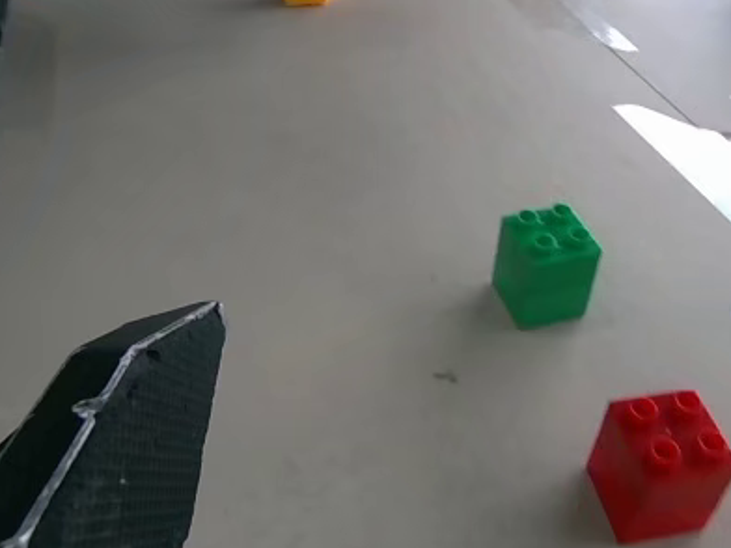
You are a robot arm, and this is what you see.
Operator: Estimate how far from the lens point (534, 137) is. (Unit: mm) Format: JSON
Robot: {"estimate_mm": 393}
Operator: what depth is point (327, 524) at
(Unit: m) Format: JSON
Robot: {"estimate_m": 0.233}
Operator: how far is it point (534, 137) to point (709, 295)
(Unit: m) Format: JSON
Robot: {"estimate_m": 0.135}
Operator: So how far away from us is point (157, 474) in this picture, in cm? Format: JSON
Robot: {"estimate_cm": 8.0}
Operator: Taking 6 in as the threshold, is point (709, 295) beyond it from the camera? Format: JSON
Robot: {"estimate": true}
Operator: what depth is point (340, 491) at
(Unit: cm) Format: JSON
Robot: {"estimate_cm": 24.2}
